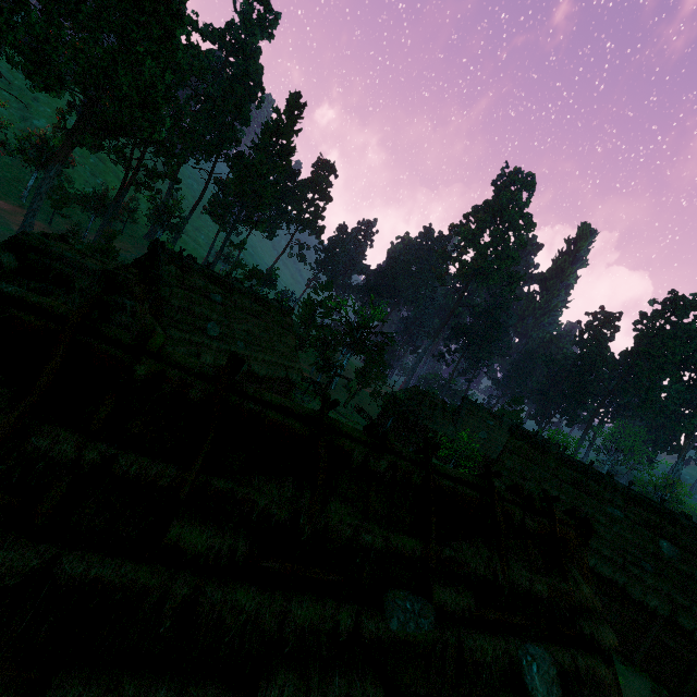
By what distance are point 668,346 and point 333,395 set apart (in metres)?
62.9

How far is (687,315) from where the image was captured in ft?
214

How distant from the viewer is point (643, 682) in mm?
16734

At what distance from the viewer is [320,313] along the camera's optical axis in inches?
2253

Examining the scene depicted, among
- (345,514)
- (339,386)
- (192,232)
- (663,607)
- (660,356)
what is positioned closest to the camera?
(345,514)

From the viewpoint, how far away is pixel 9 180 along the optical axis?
45125 millimetres

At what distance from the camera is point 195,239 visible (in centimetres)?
7488

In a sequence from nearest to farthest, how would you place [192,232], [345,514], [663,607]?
[345,514] → [663,607] → [192,232]

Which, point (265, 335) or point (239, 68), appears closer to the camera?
point (265, 335)

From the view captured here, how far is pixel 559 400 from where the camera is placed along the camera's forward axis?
7775 centimetres

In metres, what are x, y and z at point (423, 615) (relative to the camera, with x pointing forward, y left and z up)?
(5.12, -1.10, -3.93)

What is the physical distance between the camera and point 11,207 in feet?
132

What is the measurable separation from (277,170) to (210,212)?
13026 mm

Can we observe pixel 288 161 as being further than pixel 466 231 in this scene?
No

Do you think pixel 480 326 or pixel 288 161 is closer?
pixel 288 161

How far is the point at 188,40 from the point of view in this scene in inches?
1672

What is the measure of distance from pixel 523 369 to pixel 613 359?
55.1 ft

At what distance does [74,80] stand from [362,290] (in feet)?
182

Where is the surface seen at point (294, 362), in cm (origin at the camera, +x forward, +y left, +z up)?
(2742, 424, -107)

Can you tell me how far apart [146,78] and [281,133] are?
80.0ft

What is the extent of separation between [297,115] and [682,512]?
218 feet

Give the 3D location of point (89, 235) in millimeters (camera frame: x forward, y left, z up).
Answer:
(46656, 34628, 15090)

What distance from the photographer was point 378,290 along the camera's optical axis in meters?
72.6
